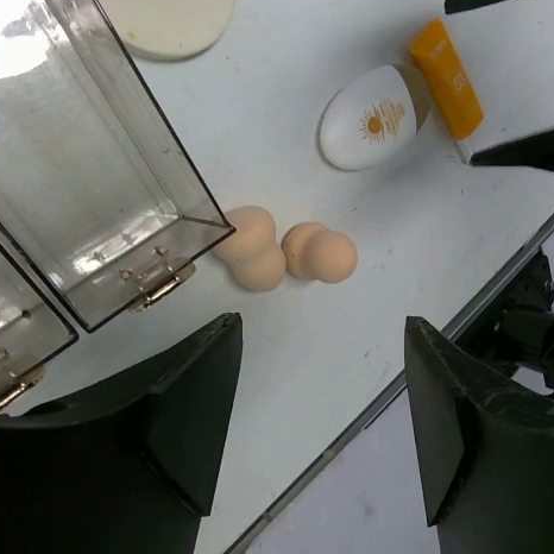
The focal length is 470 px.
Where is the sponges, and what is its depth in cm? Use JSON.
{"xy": [252, 247], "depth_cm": 26.6}
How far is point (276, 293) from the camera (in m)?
0.32
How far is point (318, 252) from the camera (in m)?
0.29
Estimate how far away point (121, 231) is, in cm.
25.2
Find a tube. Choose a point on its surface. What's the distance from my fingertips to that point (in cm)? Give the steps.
Where the fingertips would meet: pixel (321, 326), depth ≈ 14.9 cm
Tube: pixel (446, 76), depth ≈ 36.6 cm
Forward = object depth - fingertip depth = 36.6 - 14.9 = 21.7 cm
Right of the fingertips ≈ 9.1 cm
Down from the fingertips ≈ -17.2 cm
Total distance = sqrt(forward^2 + right^2 + down^2) = sqrt(21.7^2 + 9.1^2 + (-17.2)^2) = 29.1 cm
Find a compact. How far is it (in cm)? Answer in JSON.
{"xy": [369, 117], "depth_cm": 31.6}
